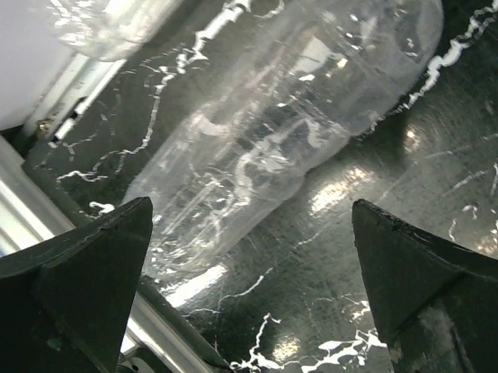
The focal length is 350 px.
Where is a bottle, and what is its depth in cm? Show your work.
Position in the image: (286, 81)
Opposite edges: (257, 40), (354, 135)
Size in the image = √((354 − 257)² + (135 − 40)²) = 136 px
Physical size ≈ 7.3 cm
Depth = focal length × physical size ÷ size in the image = 350 × 7.3 ÷ 136 = 18.8 cm
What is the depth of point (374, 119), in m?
0.183
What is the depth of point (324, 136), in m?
0.193
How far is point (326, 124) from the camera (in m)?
0.191
